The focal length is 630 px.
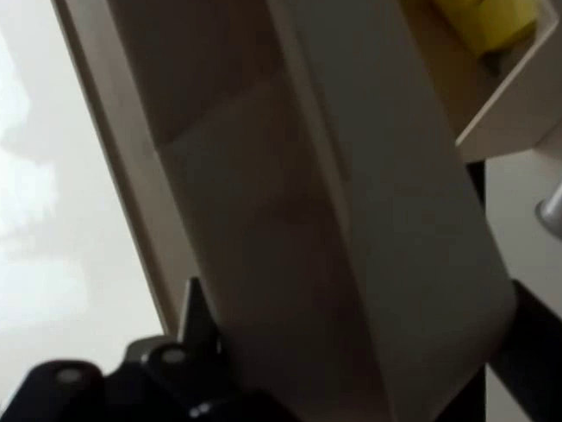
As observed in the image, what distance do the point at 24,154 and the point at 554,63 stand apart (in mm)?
942

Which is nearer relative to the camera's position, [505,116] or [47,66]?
[505,116]

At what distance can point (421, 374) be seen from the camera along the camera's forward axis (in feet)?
0.432

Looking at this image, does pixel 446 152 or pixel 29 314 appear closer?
pixel 446 152

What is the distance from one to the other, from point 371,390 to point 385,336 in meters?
0.012

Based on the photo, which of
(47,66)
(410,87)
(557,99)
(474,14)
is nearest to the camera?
(410,87)

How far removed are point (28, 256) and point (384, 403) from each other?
42.71 inches

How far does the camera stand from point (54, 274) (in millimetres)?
1120

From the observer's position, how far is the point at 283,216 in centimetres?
12.5

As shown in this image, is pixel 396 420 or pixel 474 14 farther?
pixel 474 14

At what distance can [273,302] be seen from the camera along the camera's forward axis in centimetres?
12.9

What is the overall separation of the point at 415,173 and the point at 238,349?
5.3 centimetres

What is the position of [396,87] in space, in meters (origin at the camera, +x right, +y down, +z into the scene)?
(0.024, -0.026, 0.139)

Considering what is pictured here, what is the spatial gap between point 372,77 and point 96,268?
1.067 meters

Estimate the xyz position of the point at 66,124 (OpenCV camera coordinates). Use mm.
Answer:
(-369, -148, 1072)

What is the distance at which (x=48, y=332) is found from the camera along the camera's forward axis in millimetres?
1143

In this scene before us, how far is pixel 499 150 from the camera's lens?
40.7 cm

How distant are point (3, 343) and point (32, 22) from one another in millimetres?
575

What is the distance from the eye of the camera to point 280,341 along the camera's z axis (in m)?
0.131

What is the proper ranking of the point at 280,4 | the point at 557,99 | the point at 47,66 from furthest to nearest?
the point at 47,66
the point at 557,99
the point at 280,4

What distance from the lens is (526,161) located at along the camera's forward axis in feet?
1.411

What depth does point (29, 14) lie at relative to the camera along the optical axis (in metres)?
1.031

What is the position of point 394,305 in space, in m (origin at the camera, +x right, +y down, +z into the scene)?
(0.023, 0.019, 0.128)
